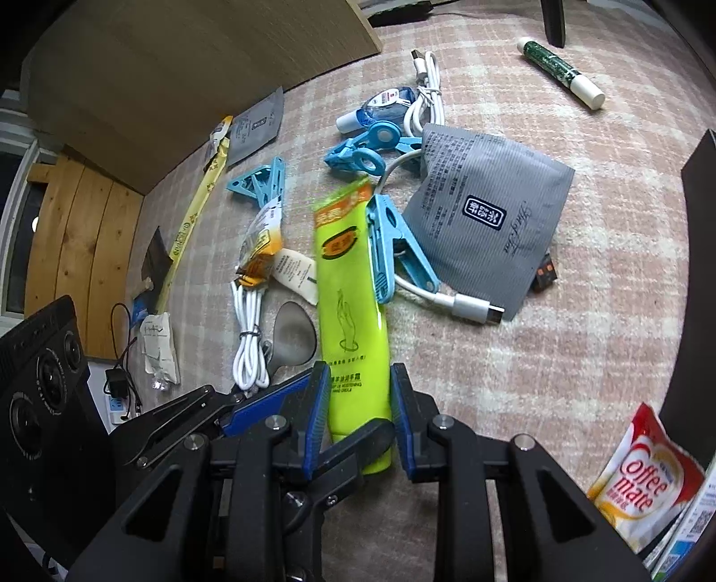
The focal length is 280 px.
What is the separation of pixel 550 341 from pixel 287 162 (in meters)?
0.204

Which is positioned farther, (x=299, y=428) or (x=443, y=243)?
(x=443, y=243)

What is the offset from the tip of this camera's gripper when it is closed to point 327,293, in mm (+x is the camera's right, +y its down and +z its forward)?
(-15, -39, 1)

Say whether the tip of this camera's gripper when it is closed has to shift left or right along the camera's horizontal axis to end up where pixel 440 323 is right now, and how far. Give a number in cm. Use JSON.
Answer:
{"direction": "right", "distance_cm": 3.6}

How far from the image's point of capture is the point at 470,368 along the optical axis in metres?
0.109

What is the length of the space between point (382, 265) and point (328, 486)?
0.085 m

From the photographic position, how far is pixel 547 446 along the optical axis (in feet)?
0.277

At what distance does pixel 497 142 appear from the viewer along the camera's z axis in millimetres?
89

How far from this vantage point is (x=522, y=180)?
0.085 meters

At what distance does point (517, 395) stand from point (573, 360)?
0.029 meters

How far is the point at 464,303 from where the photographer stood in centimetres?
11.0

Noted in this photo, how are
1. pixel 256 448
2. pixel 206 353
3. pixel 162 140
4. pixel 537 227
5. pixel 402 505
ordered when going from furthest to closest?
1. pixel 162 140
2. pixel 206 353
3. pixel 402 505
4. pixel 537 227
5. pixel 256 448

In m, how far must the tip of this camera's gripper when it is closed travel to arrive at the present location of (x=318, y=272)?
0.054

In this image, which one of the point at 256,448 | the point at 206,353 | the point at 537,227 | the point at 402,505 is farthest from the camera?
the point at 206,353

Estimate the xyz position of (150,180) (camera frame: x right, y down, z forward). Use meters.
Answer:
(-0.382, -0.218, 0.365)

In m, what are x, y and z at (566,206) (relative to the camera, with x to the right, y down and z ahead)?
(0.095, -0.042, 0.092)

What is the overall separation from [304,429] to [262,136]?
24.1cm

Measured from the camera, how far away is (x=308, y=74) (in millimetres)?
189

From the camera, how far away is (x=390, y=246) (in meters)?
0.114

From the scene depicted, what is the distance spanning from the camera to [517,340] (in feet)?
0.327

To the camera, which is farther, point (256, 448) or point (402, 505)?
point (402, 505)

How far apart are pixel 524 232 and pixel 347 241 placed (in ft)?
0.257

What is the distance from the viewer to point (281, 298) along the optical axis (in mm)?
169

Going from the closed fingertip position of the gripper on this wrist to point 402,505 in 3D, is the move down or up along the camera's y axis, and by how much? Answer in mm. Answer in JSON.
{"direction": "down", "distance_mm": 72}

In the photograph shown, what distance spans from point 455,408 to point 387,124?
15.3cm

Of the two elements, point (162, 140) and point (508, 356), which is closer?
point (508, 356)

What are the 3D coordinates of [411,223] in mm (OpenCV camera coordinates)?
(26, -35, 124)
